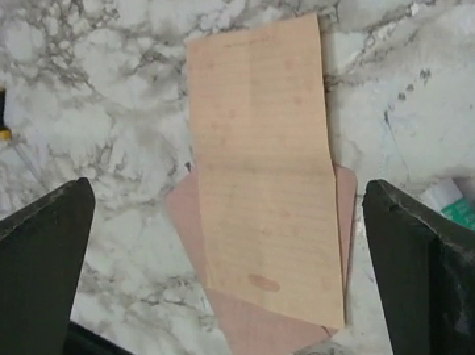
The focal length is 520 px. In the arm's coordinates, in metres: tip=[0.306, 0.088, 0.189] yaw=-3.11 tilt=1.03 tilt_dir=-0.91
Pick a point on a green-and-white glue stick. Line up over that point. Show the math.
Green-and-white glue stick: pixel (442, 197)
Where the gripper would land: (473, 131)
Offset right in the image ≈ -0.009 m
Offset up in the image ≈ -0.035 m
Image right, in the arm's axes = (cos(yaw), sin(yaw)) = (cos(-3.11), sin(-3.11)) = (-1.000, -0.032)
Image up, in the arm's axes = (-sin(yaw), cos(yaw)) = (0.032, -1.000)
Move = offset right × image right + offset up × image up = -0.009 × (-1.000, -0.032) + (-0.035) × (0.032, -1.000) = (0.008, 0.035) m
Target = tip + move = (0.306, 0.088) + (0.008, 0.035) = (0.314, 0.123) m
Distance to move = √(0.008² + 0.035²) = 0.036 m
Already lined up (within 0.02 m)? 0.036 ≥ 0.02, so no
